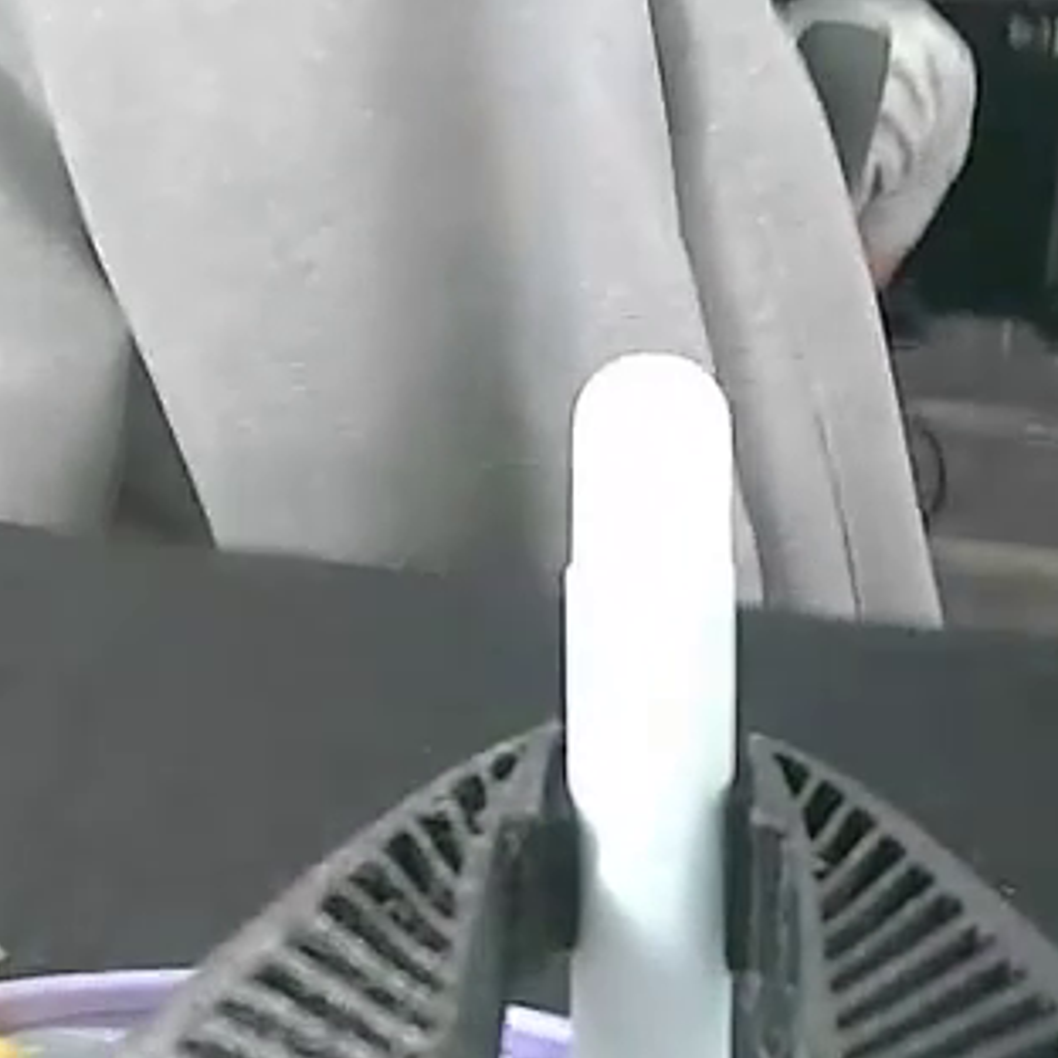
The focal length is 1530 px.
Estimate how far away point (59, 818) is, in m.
0.50
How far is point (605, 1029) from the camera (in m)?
0.14
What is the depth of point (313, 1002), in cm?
9.8
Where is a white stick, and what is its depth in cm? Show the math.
Location: (652, 571)
Opposite edges: (582, 851), (724, 850)
Size in the image = sqrt((724 - 582)**2 + (851 - 850)**2) = 142 px
Real size ~ 1.2 cm
Depth = focal length * real size / size in the image = 1530 * 1.2 / 142 = 12.9 cm
